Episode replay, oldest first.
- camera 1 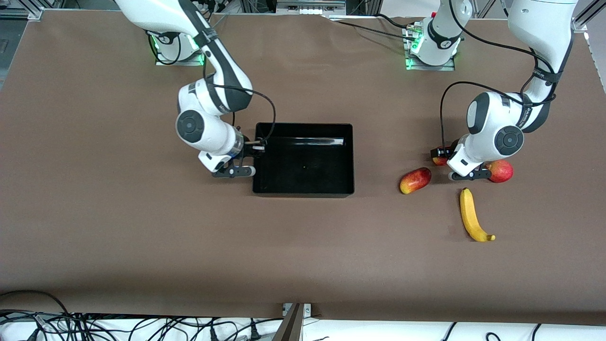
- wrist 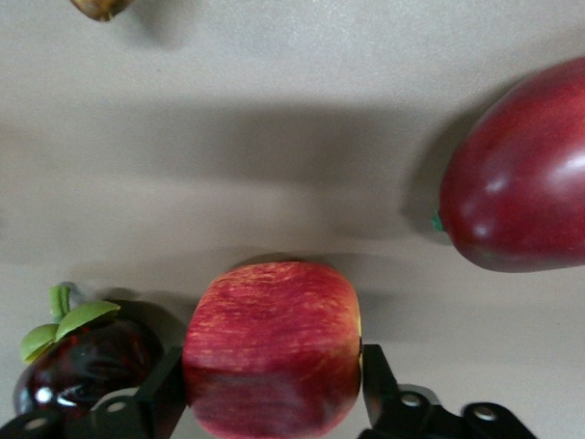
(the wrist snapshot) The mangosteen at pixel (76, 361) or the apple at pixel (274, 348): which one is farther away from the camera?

The mangosteen

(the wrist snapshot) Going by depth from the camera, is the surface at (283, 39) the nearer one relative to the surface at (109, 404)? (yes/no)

No

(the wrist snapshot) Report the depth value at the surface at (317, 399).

128 millimetres

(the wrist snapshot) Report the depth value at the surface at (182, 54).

143 millimetres

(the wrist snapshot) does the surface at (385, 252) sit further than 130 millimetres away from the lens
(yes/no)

Yes

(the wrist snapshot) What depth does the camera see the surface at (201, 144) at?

156 millimetres

